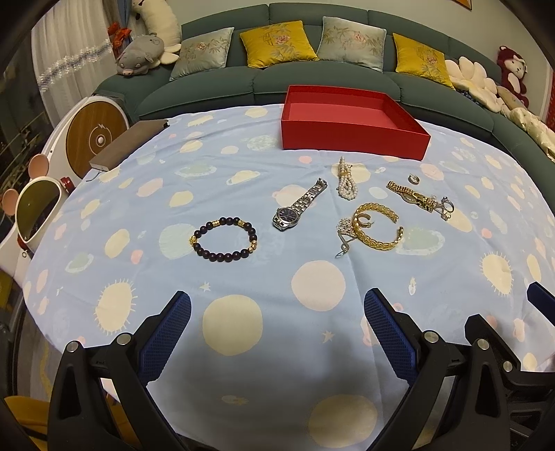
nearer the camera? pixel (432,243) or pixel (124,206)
pixel (432,243)
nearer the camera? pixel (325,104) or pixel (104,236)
pixel (104,236)
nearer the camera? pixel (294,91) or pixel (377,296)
pixel (377,296)
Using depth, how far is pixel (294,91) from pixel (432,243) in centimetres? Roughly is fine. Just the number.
44
